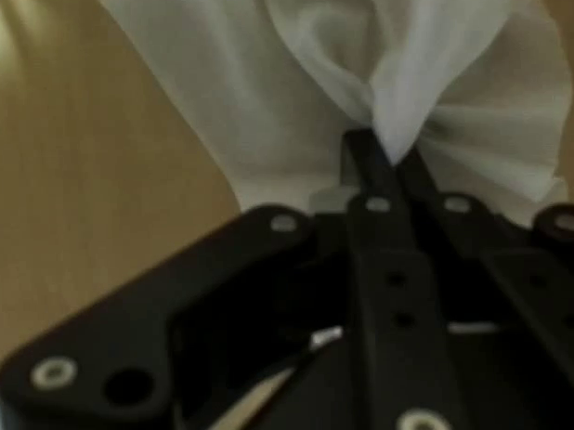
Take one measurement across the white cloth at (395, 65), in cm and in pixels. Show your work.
Physical size: about 10.1 cm
Edges: (140, 54), (570, 74)
Size in pixels = sqrt((570 - 140)^2 + (74 - 54)^2) = 430 px
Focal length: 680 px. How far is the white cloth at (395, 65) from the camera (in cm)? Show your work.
Depth = focal length * physical size / size in pixels = 680 * 10.1 / 430 = 16.0 cm
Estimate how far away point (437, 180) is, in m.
0.159
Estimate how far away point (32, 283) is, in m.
0.226
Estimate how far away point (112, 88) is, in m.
0.181
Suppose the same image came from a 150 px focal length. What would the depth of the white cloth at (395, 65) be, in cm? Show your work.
Depth = focal length * physical size / size in pixels = 150 * 10.1 / 430 = 3.5 cm
